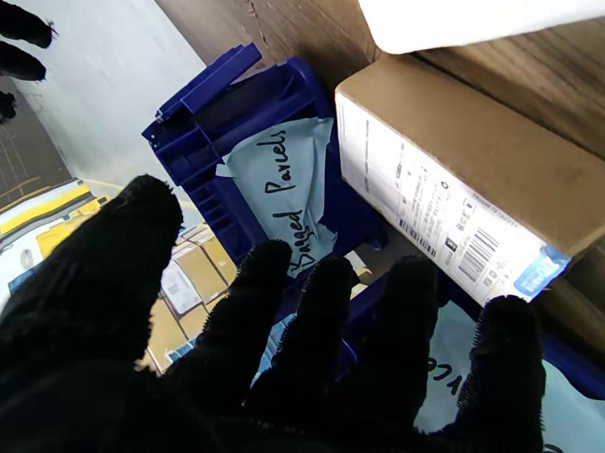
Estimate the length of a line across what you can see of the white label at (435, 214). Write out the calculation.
Actual size: about 12.8 cm
Endpoints: (339, 142), (538, 291)
Apparent size = sqrt((538 - 339)^2 + (291 - 142)^2) = 249 px
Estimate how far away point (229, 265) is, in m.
0.56
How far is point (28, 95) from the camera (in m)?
0.73
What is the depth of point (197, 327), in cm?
50.7
